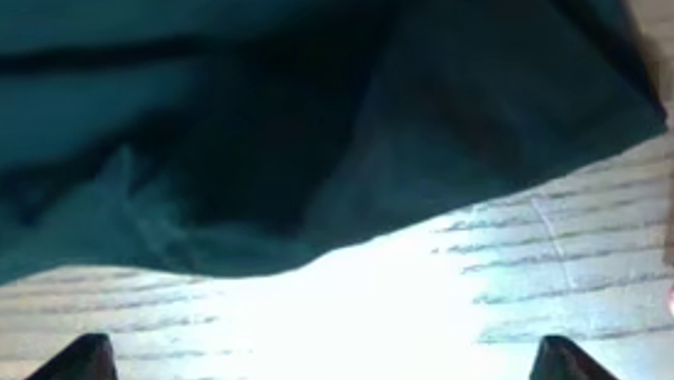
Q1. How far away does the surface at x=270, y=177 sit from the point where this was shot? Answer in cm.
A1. 19.1

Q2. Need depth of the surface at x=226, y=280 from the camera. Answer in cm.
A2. 21.7

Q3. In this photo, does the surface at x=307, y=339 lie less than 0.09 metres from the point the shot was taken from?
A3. No

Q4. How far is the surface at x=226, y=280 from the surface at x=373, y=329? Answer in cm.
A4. 4.1

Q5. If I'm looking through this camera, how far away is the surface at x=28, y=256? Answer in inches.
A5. 8.6

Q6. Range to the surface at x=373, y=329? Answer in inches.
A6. 8.5

